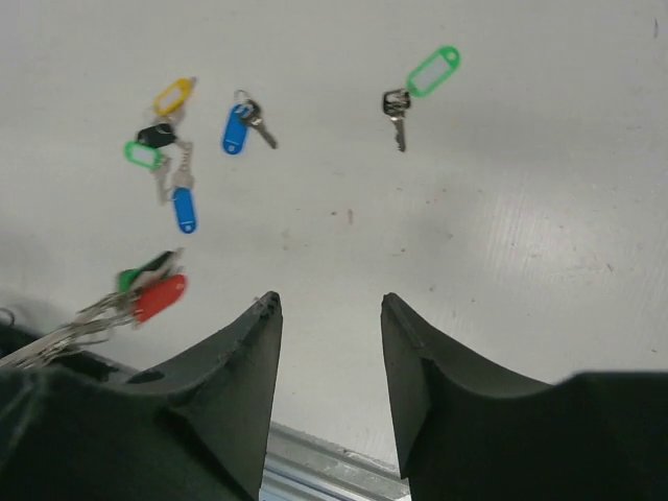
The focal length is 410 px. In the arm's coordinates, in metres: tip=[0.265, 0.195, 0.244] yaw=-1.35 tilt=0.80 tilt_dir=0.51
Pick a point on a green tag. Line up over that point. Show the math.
Green tag: at (436, 68)
Where the gripper would land: (406, 242)
Error right in the picture ~ 0.023 m
Error up in the picture ~ 0.147 m
Picture right, in the arm's axes = (cos(yaw), sin(yaw)) = (cos(-1.35), sin(-1.35)) = (0.219, -0.976)
Picture up, in the arm's axes = (-sin(yaw), cos(yaw)) = (0.976, 0.219)
Move = error right * picture right + error up * picture up = 0.023 * (0.219, -0.976) + 0.147 * (0.976, 0.219) = (0.149, 0.010) m
Goal = tip + move = (0.265, 0.195) + (0.149, 0.010) = (0.414, 0.205) m
Distance to move = sqrt(0.149**2 + 0.010**2) = 0.149 m
Lined up to begin with (within 0.02 m)? 0.149 >= 0.02, so no
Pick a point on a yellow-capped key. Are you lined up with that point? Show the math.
Yellow-capped key: at (170, 99)
Where the gripper would land: (406, 242)
Error right in the picture ~ -0.238 m
Error up in the picture ~ 0.140 m
Picture right, in the arm's axes = (cos(yaw), sin(yaw)) = (cos(-1.35), sin(-1.35)) = (0.219, -0.976)
Picture up, in the arm's axes = (-sin(yaw), cos(yaw)) = (0.976, 0.219)
Move = error right * picture right + error up * picture up = -0.238 * (0.219, -0.976) + 0.140 * (0.976, 0.219) = (0.085, 0.263) m
Goal = tip + move = (0.265, 0.195) + (0.085, 0.263) = (0.350, 0.458) m
Distance to move = sqrt(0.085**2 + 0.263**2) = 0.276 m
Lined up (within 0.02 m)? 0.276 >= 0.02, so no
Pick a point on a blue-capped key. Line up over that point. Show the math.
Blue-capped key: at (182, 195)
Where the gripper would land: (406, 242)
Error right in the picture ~ -0.232 m
Error up in the picture ~ 0.043 m
Picture right, in the arm's axes = (cos(yaw), sin(yaw)) = (cos(-1.35), sin(-1.35)) = (0.219, -0.976)
Picture up, in the arm's axes = (-sin(yaw), cos(yaw)) = (0.976, 0.219)
Move = error right * picture right + error up * picture up = -0.232 * (0.219, -0.976) + 0.043 * (0.976, 0.219) = (-0.009, 0.236) m
Goal = tip + move = (0.265, 0.195) + (-0.009, 0.236) = (0.256, 0.431) m
Distance to move = sqrt((-0.009)**2 + 0.236**2) = 0.236 m
Lined up to begin with (within 0.02 m)? 0.236 >= 0.02, so no
